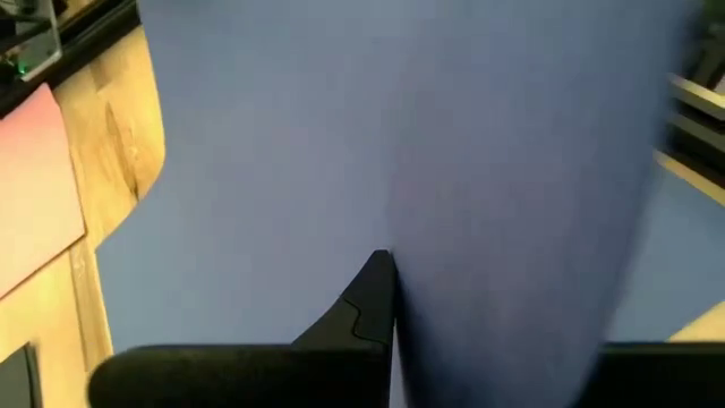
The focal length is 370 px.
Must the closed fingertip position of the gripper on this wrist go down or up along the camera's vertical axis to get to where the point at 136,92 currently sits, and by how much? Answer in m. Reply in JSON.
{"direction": "up", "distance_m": 0.126}

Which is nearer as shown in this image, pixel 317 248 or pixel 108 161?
pixel 317 248

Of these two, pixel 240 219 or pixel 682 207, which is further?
pixel 240 219

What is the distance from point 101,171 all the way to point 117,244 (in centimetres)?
8.5

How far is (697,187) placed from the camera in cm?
16.9

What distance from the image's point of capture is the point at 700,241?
0.160 metres

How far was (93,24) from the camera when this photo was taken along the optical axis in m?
0.407

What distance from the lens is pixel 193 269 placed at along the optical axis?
24.4cm

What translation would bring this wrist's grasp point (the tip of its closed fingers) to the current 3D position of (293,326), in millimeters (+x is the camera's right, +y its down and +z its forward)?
(-47, 49, 93)

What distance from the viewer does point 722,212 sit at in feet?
0.531

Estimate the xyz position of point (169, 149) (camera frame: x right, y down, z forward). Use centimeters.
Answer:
(-15.5, -4.5, 29.9)

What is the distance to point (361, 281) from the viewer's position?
0.081 m

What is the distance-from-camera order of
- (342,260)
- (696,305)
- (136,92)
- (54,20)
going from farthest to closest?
1. (54,20)
2. (136,92)
3. (342,260)
4. (696,305)

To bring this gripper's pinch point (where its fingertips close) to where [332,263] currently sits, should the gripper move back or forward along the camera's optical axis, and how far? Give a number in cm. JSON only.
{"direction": "forward", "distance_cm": 11.1}

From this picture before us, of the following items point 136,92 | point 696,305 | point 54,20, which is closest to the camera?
point 696,305

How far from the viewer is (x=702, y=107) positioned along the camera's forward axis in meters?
0.170

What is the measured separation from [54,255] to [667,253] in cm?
39.7

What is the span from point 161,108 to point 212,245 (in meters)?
0.148

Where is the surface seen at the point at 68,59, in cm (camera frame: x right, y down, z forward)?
(-31.8, -15.8, 39.7)

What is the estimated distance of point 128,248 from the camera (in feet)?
0.870

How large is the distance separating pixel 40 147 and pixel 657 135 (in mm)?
499

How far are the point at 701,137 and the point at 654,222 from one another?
0.044 meters

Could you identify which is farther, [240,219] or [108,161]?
[108,161]

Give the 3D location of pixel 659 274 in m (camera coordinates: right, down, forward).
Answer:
(0.131, 0.031, 0.159)

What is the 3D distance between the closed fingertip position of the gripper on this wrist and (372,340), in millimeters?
52

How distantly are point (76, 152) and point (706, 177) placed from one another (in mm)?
459

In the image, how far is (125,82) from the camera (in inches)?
14.43
